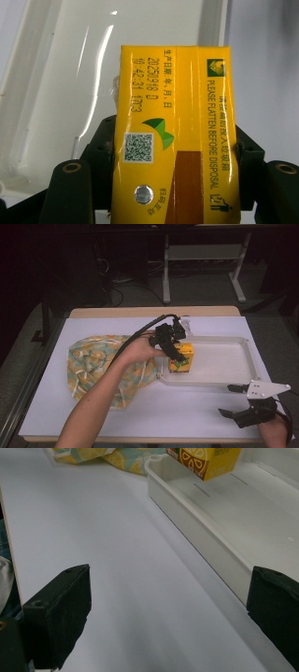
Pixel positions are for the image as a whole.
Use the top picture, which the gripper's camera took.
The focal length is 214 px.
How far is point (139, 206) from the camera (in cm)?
7.1
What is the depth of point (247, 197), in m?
0.078
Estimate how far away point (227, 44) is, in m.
0.245
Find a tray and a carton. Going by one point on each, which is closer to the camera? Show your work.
Tray: at (12, 83), depth ≈ 21.2 cm
Carton: at (174, 147), depth ≈ 7.6 cm
Compare the depths: 7.6 < 21.2
Closer to the camera: carton
